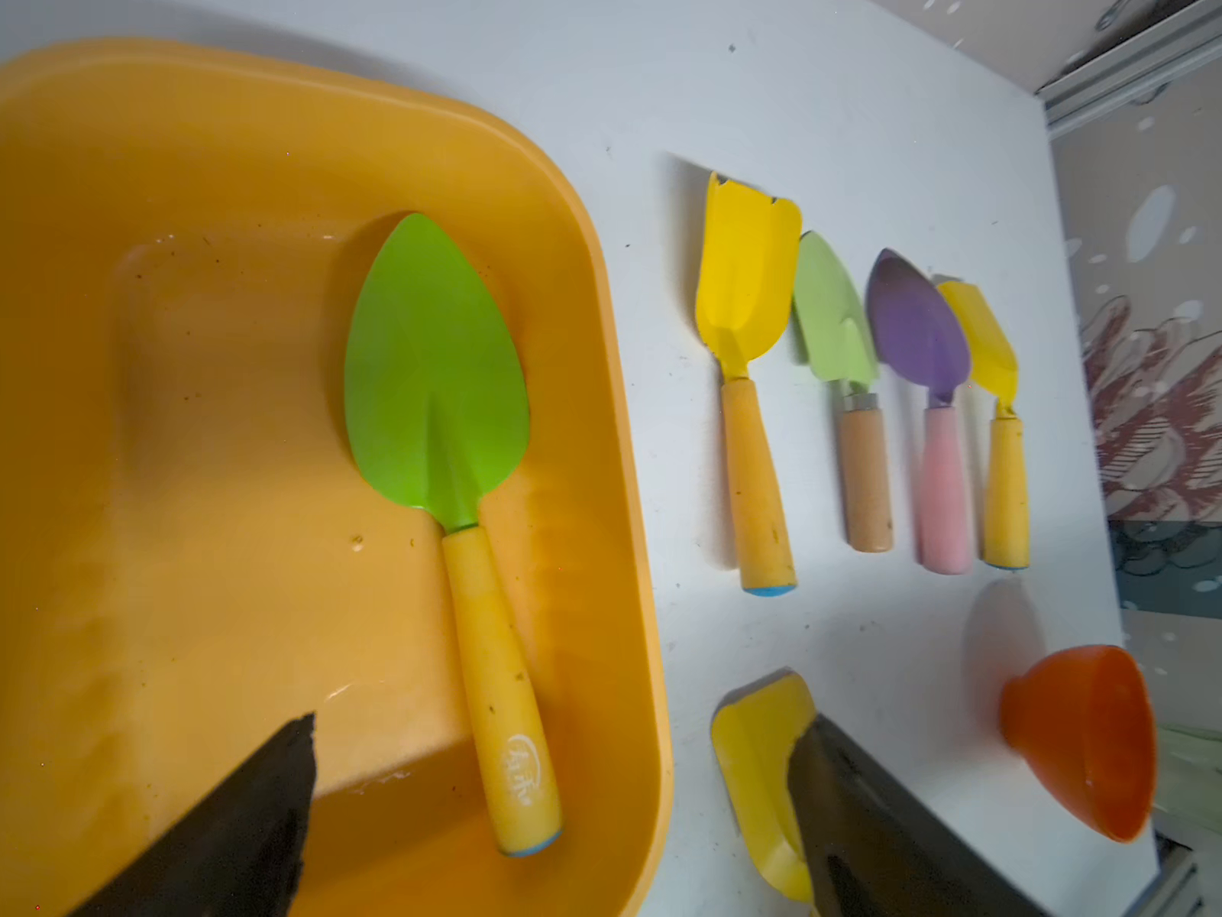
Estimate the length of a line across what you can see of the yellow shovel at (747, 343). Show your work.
Real size ≈ 19.7 cm
Edge pixels: (744, 589), (749, 187)
Apparent size = √((749 − 744)² + (589 − 187)²) = 402 px
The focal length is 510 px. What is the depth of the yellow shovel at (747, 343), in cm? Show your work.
Depth = focal length × real size / apparent size = 510 × 19.7 / 402 = 25.0 cm
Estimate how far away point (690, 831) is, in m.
0.24
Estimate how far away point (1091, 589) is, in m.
0.46
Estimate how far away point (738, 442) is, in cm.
26.3
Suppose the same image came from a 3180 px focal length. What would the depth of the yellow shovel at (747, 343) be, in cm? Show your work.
Depth = focal length × real size / apparent size = 3180 × 19.7 / 402 = 155.8 cm
